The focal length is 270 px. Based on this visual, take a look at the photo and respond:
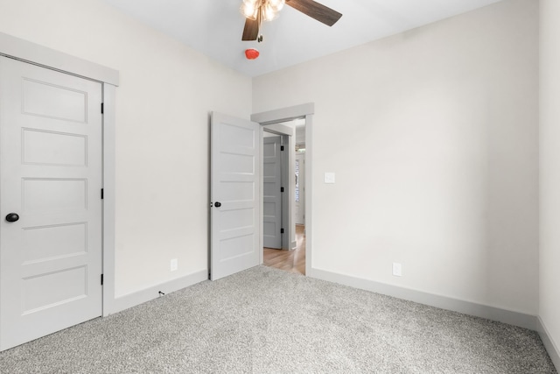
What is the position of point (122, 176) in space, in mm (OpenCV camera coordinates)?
(-1407, -94, 2387)

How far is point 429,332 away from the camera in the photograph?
6.64ft

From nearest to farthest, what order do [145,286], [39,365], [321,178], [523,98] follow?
1. [39,365]
2. [523,98]
3. [145,286]
4. [321,178]

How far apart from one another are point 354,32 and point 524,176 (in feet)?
6.45

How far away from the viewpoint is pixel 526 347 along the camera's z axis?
6.05 feet

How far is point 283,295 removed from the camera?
2.69 m

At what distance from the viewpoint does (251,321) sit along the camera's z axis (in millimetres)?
2178

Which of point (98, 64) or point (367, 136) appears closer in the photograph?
point (98, 64)

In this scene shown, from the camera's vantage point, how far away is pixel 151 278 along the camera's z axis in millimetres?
2621

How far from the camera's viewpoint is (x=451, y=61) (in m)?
2.40

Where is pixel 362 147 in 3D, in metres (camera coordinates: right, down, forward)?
(0.89, -0.43, 2.88)

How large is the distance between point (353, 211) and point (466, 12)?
2063 millimetres

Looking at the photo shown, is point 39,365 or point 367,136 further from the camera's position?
point 367,136

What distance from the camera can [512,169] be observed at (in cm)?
215

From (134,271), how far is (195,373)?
50.8 inches

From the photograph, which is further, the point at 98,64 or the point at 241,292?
the point at 241,292

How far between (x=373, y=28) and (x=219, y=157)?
2.09m

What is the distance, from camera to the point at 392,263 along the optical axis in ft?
8.87

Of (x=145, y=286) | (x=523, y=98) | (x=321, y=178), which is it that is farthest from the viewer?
(x=321, y=178)

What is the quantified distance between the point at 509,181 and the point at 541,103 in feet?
2.01

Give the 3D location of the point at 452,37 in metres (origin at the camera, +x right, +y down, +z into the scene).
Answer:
(1.55, -1.35, 2.40)

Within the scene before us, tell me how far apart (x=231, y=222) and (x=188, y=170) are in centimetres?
84

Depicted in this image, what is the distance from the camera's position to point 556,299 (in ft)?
5.41
